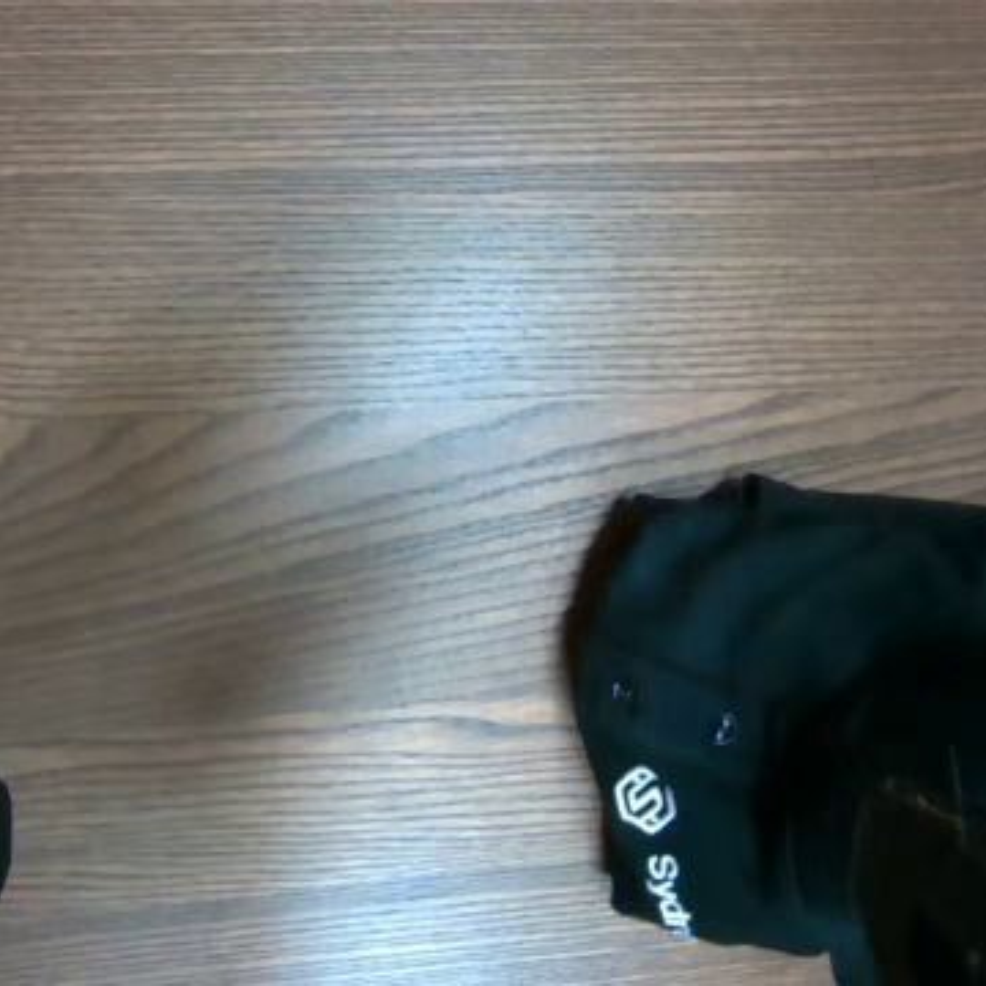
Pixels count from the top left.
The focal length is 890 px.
The cloth at (828, 642), left or right of the fingertips, and how much? [inches] Answer: right: 6.0
Forward distance along the gripper's axis, fingertips to the cloth at (828, 642)? [inches] Just the number. Answer: 8.5
